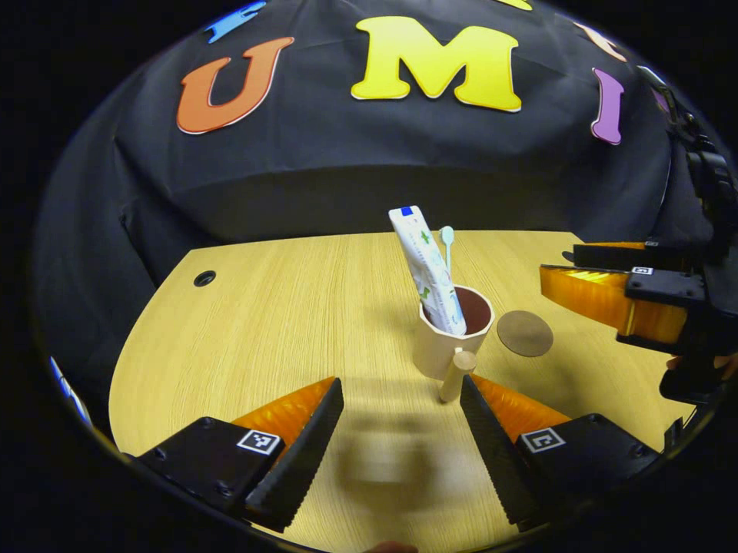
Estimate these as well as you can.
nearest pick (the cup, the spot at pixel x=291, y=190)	cup
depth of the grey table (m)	Not in frame.
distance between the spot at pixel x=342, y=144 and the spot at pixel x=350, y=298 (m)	0.294
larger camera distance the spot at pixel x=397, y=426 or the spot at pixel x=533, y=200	spot at pixel x=533, y=200
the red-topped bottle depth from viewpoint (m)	No red-topped bottle in this image.
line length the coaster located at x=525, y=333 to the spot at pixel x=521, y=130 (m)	0.429
